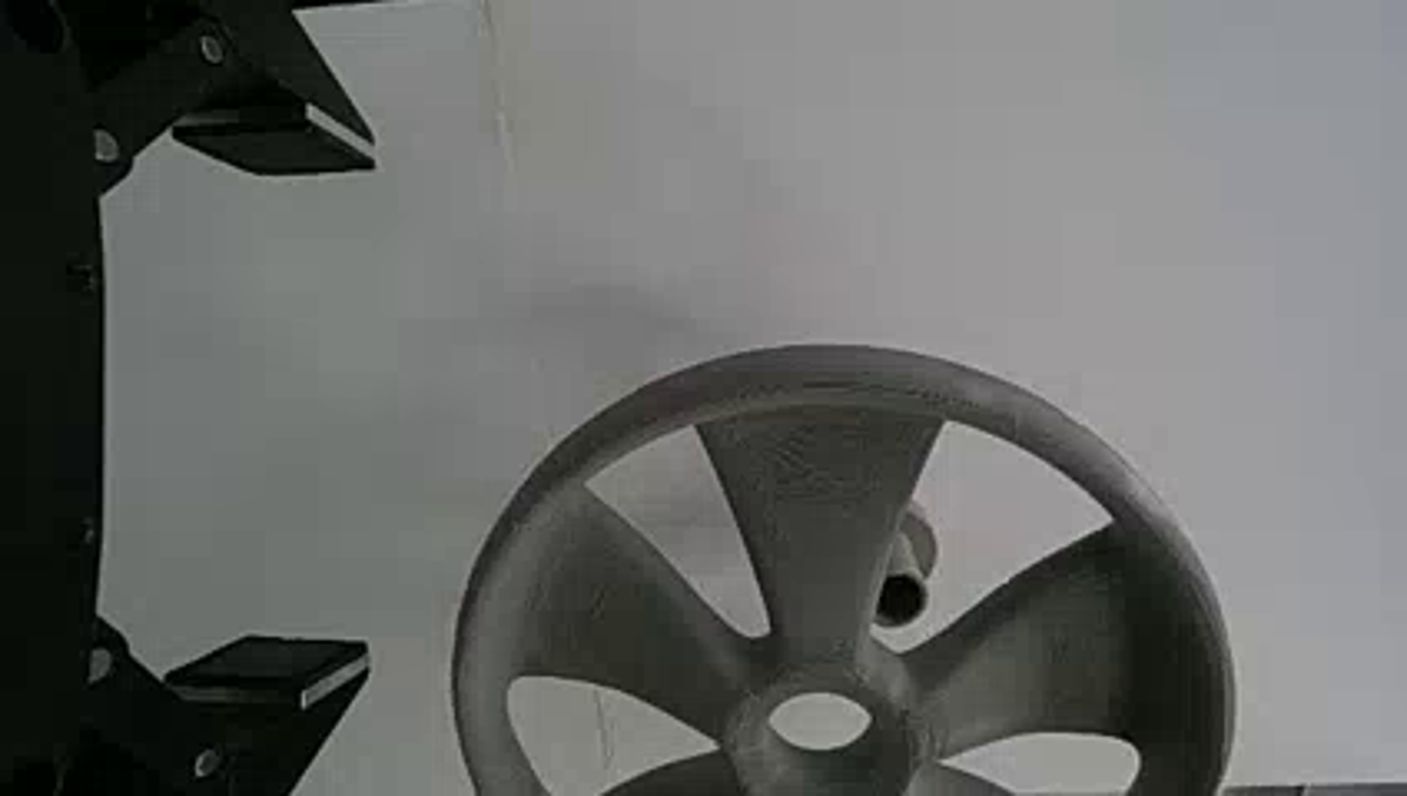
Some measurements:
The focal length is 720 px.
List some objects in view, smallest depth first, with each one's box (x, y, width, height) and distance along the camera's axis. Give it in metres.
1. gray spoked wheel: [455, 348, 779, 448], 0.250 m
2. gray cylindrical tube: [876, 531, 53, 96], 0.411 m

